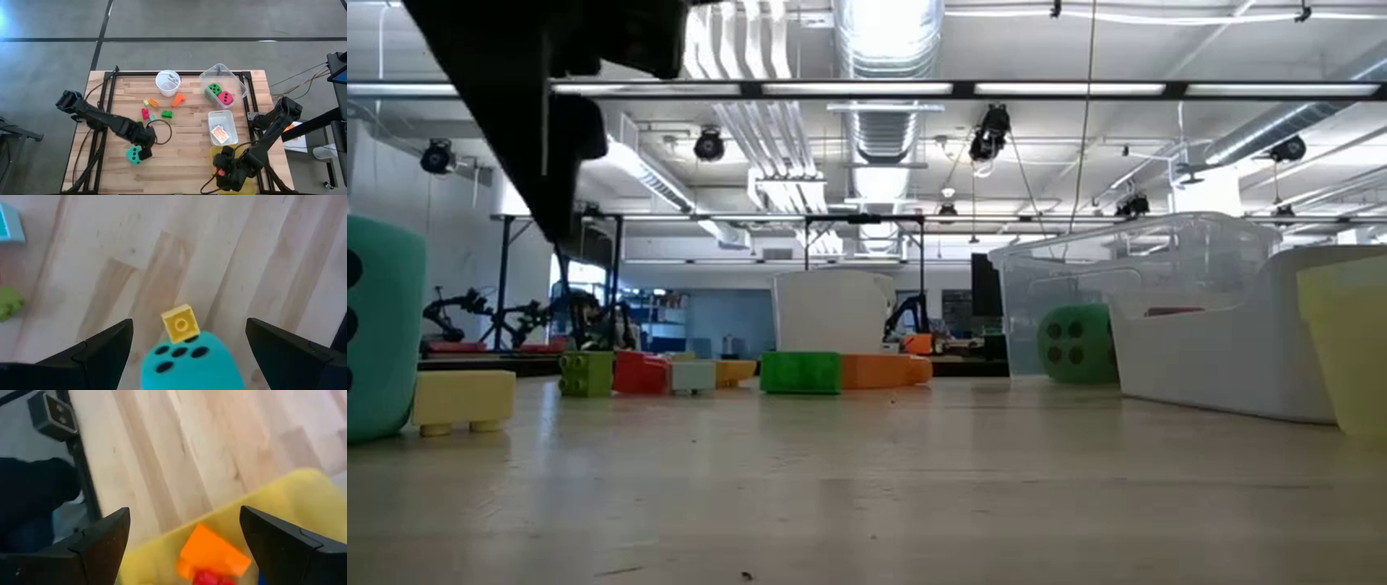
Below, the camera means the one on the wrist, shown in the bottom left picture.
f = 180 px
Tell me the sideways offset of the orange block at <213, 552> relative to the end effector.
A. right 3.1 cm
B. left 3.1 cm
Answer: A
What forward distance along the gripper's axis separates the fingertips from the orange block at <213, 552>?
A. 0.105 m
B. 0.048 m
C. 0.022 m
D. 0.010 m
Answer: B
